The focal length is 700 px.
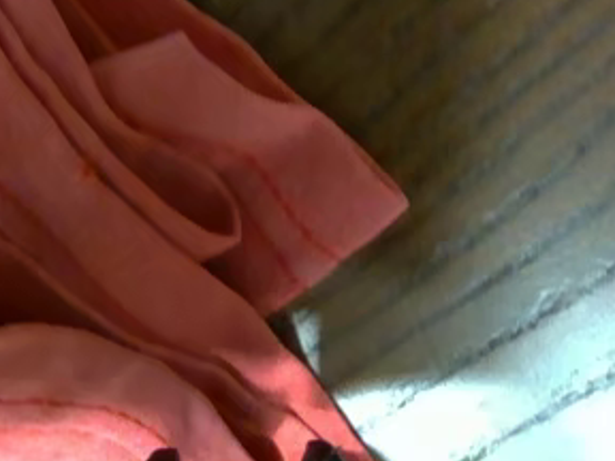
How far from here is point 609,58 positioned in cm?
8.7

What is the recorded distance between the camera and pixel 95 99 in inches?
3.13

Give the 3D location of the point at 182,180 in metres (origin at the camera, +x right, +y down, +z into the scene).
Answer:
(-0.016, -0.006, 0.085)

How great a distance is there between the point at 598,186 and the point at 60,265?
0.231 ft

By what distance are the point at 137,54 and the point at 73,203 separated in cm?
2.0

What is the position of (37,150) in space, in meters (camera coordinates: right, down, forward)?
(-0.033, -0.010, 0.082)

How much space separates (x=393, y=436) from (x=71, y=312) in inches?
2.07

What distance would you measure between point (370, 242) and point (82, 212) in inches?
1.55

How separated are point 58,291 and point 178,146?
0.026 m

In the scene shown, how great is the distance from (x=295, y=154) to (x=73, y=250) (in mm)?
31

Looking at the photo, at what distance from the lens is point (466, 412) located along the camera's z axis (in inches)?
4.16

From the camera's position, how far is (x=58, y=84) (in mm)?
79

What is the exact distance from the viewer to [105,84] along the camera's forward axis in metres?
0.079

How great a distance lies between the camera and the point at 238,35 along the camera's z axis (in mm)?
90

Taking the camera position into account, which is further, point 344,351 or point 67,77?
point 344,351

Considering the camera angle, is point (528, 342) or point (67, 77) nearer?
point (67, 77)

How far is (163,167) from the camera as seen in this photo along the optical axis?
8.4 centimetres

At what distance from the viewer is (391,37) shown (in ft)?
0.289

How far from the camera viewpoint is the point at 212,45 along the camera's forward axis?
0.085 meters

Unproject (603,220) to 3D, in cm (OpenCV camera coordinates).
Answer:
(3.8, -0.1, 9.4)
